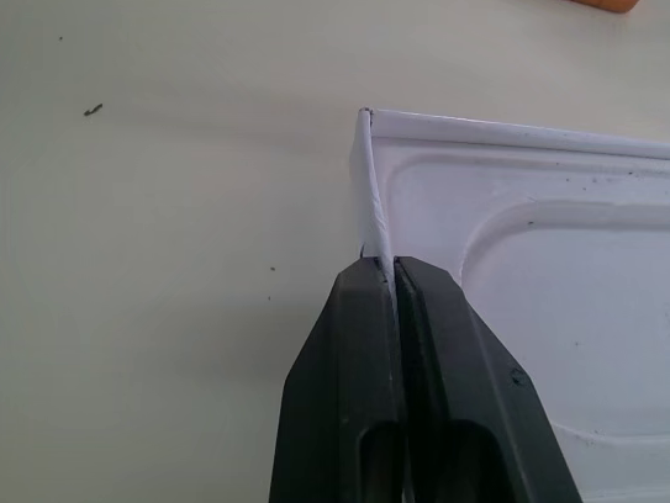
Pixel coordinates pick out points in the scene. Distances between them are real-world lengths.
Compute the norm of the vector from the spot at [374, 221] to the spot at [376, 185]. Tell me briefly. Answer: Roughly 13 mm.
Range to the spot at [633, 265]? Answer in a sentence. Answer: That's 124 mm.
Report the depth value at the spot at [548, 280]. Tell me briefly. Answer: Around 117 mm.
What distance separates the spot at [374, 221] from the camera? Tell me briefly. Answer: Somewhere near 99 mm.
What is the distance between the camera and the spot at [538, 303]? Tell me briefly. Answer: Roughly 114 mm from the viewpoint.
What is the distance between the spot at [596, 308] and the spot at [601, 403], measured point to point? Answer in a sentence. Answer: I get 23 mm.
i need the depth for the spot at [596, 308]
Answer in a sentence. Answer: Its depth is about 116 mm.
